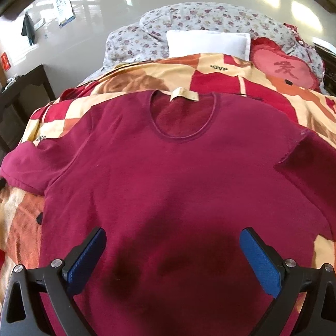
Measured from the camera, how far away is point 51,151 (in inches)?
9.01

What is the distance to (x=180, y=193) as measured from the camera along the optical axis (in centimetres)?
16.9

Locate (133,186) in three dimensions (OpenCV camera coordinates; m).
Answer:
(-0.041, 0.021, 0.188)

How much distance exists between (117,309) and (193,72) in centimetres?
49.9

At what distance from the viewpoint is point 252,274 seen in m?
0.112

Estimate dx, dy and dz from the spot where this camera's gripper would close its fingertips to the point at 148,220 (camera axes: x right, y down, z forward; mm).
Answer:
(-23, 5, 32)

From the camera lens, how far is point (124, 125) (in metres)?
0.239

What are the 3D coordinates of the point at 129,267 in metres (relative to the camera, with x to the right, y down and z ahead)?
(-0.039, 0.096, 0.132)

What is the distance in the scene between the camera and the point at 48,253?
14.3 cm

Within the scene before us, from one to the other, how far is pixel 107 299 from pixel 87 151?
0.211 m

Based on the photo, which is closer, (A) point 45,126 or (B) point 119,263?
(B) point 119,263

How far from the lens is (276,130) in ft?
0.594

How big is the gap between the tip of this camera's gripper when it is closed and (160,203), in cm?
4.4

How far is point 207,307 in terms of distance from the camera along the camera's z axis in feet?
0.325

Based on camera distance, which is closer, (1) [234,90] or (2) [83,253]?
(2) [83,253]

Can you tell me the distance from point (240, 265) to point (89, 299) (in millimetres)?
157

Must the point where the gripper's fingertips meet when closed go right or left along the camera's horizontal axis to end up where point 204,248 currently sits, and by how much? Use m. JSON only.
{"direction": "right", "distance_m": 0.033}

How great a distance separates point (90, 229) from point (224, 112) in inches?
9.12

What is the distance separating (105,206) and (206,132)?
15.9cm

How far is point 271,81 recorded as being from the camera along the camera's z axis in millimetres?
382

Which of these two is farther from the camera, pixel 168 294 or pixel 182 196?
pixel 182 196

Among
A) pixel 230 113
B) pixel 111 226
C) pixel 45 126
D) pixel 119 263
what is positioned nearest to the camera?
pixel 119 263

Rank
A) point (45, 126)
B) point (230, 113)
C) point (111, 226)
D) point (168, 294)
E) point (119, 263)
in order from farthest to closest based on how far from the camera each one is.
point (45, 126), point (230, 113), point (111, 226), point (119, 263), point (168, 294)

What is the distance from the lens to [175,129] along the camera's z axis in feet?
0.724

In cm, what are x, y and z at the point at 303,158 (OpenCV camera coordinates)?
(14.8, -1.5, 12.9)

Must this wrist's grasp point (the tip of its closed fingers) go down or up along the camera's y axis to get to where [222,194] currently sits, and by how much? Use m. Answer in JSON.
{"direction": "up", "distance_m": 0.022}

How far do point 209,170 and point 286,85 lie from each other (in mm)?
470
